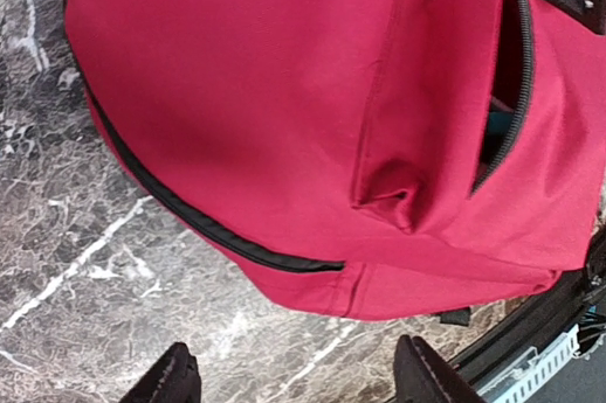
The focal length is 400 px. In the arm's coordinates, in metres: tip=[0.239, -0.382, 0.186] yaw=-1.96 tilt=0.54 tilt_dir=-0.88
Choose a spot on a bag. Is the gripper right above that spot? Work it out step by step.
Bag: pixel (326, 67)
Spot straight below the gripper: (238, 265)
Gap right in the image ≈ 0.042 m
Gap up in the image ≈ 0.098 m
Image right, in the arm's axes = (cos(yaw), sin(yaw)) = (cos(-1.96), sin(-1.96)) = (-0.379, -0.925)
Image up, in the arm's axes = (-sin(yaw), cos(yaw)) = (0.925, -0.379)
Move = gap right × image right + gap up × image up = 0.042 × (-0.379, -0.925) + 0.098 × (0.925, -0.379) = (0.075, -0.076) m
New position = tip + move = (0.239, -0.382) + (0.075, -0.076) = (0.314, -0.458) m
Distance to move = √(0.075² + (-0.076)²) = 0.107 m
Lined up (within 0.02 m)? 0.107 ≥ 0.02, so no
